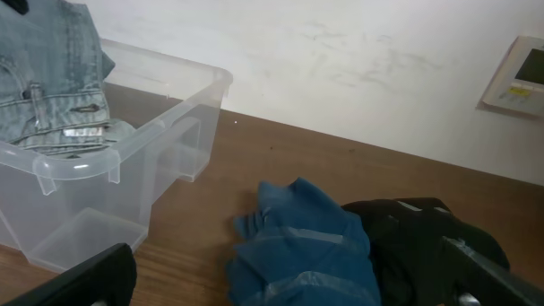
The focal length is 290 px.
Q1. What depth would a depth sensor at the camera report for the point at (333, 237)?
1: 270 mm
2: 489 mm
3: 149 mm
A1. 1

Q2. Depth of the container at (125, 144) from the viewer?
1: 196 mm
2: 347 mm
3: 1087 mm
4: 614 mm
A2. 1

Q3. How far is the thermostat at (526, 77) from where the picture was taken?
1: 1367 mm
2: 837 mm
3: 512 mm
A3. 3

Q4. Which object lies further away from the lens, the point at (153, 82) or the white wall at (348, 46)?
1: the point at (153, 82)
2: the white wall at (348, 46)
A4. 2

